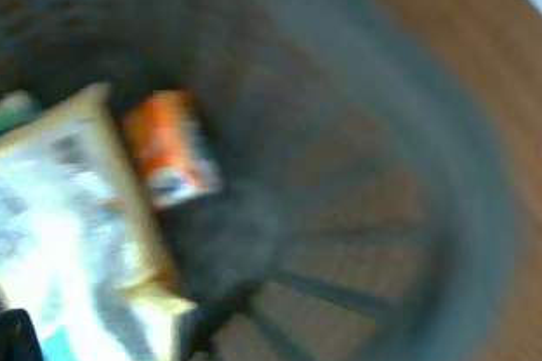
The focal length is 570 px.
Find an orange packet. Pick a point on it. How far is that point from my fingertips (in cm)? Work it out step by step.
Where the fingertips would meet: at (316, 338), depth ≈ 9.5 cm
Orange packet: at (178, 172), depth ≈ 36.2 cm
Ahead = object depth - fingertip depth = 36.2 - 9.5 = 26.7 cm
Right of the fingertips ≈ -9.1 cm
Down from the fingertips ≈ -1.2 cm
Straight-line distance = sqrt(ahead^2 + right^2 + down^2) = sqrt(26.7^2 + (-9.1)^2 + (-1.2)^2) = 28.2 cm
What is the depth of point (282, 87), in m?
0.28
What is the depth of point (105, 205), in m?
0.34
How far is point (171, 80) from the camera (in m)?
0.42
